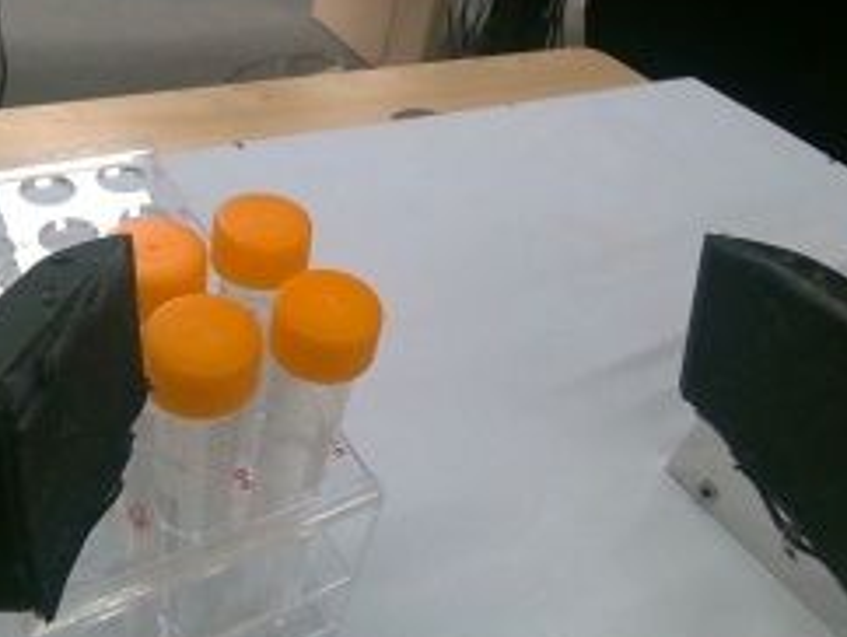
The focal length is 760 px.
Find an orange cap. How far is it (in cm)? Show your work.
Location: (327, 309)
Edges: (325, 271), (325, 383)
Span in pixels = 383 - 271 = 112 px
True span: about 2.1 cm
Depth = focal length * true span / span in pixels = 760 * 2.1 / 112 = 14.2 cm
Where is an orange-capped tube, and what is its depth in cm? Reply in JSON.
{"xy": [169, 243], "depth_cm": 14.7}
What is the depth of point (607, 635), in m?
0.229
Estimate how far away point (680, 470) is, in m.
0.277
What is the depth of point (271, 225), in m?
0.157
